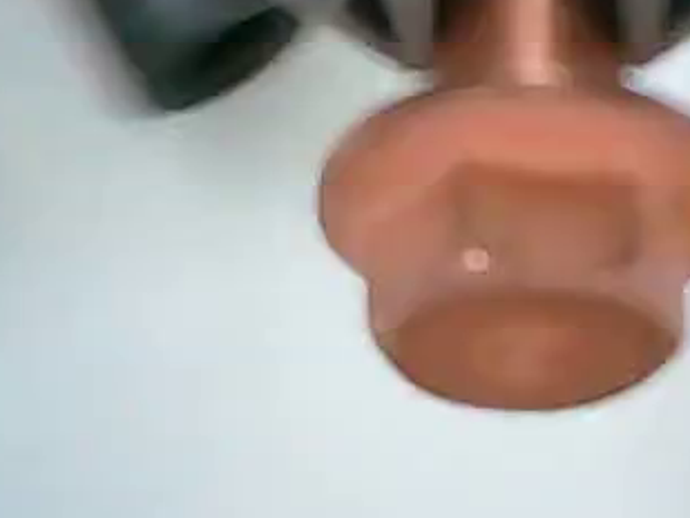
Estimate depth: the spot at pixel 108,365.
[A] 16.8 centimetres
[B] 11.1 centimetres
A

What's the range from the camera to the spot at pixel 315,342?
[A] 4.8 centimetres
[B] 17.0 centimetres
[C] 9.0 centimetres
B

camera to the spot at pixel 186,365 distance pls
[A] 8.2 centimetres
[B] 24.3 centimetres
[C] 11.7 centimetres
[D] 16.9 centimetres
D

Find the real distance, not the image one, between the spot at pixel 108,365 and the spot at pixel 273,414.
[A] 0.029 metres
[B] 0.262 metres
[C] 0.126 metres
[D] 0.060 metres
A

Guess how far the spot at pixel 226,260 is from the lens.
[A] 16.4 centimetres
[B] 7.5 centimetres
A

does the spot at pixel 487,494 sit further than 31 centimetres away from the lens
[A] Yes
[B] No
B

